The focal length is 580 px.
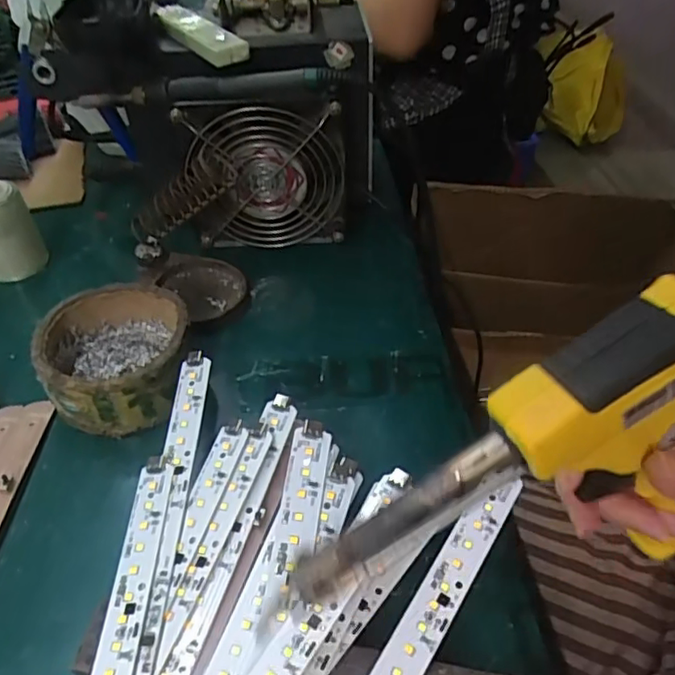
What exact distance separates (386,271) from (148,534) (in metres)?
0.293

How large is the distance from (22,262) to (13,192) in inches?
2.05

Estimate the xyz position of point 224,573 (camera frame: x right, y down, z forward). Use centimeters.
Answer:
(-5.0, 10.3, 25.4)

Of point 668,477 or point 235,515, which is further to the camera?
point 235,515

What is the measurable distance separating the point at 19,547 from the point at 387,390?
0.212 m

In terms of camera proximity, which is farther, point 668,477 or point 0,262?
point 0,262

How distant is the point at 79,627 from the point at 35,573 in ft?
0.129

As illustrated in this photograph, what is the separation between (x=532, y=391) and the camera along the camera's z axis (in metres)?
0.191

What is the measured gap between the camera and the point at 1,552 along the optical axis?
0.284 m

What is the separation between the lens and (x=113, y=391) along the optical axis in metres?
0.308

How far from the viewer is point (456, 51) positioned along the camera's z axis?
28.22 inches

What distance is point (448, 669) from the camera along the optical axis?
0.231 metres

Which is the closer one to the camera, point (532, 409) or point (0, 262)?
point (532, 409)

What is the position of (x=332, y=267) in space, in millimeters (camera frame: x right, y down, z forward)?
(-4, -57, 477)

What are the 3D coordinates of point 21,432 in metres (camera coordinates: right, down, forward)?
(-0.181, 0.054, 0.331)

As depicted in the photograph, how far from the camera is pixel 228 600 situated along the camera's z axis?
248mm

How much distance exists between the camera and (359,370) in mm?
365

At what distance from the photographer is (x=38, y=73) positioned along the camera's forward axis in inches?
15.35

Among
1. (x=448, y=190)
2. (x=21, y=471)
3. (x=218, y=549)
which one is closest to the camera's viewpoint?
(x=218, y=549)

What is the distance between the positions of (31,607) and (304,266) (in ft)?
0.981

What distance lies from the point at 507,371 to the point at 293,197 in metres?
0.363

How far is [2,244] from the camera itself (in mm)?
414

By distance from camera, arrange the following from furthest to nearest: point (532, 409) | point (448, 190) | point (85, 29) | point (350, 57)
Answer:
point (448, 190)
point (350, 57)
point (85, 29)
point (532, 409)
